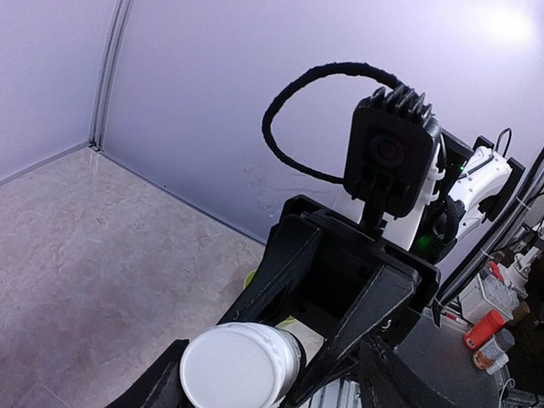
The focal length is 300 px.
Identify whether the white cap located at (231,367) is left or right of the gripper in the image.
Left.
